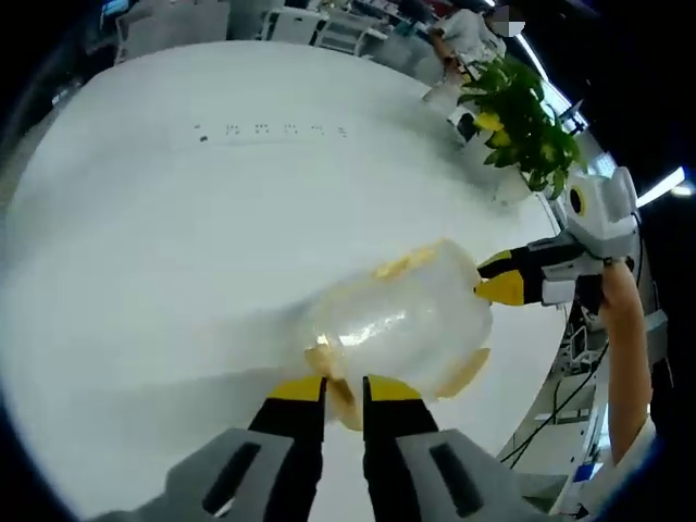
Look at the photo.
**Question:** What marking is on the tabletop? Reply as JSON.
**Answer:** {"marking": "a row of small dark marks"}

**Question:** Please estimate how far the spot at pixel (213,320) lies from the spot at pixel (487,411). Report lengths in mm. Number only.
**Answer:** 370

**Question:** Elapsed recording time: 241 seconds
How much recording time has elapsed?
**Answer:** The elapsed recording time is 241 seconds.

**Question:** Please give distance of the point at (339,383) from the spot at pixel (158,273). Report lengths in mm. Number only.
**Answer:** 178

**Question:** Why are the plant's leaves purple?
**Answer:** They aren't; they're mostly green.

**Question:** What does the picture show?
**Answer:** Two grippers with yellow and black tips are at a clear plastic object with tan edges on a white table, with a leafy plant and a person in the background.

